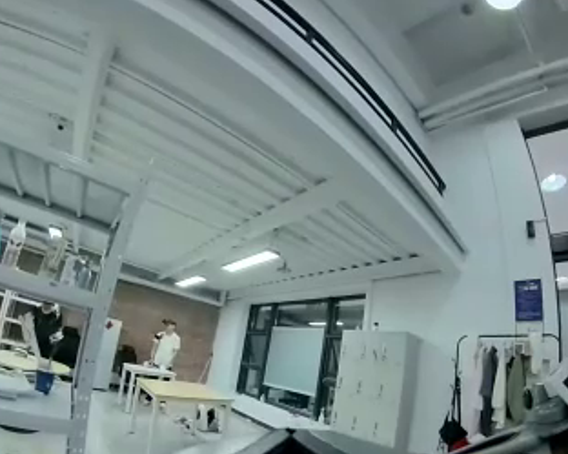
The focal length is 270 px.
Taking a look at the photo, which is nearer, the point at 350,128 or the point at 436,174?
the point at 350,128

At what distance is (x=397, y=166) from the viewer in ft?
7.308

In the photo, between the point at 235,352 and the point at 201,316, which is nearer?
the point at 235,352

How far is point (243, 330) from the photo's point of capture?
5.257 m

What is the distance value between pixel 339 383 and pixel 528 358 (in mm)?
2201

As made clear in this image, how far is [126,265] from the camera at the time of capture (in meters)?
5.457

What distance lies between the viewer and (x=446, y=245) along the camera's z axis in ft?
9.002

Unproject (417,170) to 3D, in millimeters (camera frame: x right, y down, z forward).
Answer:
(1140, -525, 2292)

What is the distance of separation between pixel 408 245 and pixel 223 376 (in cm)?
436.5

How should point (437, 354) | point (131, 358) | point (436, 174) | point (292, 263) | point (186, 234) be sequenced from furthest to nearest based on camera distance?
point (131, 358), point (292, 263), point (186, 234), point (436, 174), point (437, 354)

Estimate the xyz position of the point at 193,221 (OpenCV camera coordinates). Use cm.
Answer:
(-119.5, -9.8, 364.6)

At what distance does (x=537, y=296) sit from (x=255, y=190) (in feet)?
10.498

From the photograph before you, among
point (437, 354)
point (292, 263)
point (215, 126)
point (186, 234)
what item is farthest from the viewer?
point (292, 263)

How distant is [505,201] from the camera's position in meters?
2.982

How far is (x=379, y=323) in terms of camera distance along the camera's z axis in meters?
3.216

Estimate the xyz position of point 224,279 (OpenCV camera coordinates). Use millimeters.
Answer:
(-1247, 1074, 5632)

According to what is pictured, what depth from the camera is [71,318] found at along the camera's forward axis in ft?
15.501

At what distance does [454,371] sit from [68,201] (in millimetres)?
3676

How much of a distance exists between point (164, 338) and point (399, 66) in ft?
19.356

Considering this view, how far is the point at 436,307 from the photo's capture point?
3.046 m

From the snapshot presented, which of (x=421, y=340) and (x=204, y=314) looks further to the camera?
(x=204, y=314)

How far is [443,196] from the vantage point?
12.121 feet

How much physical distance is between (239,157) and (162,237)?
250.9cm
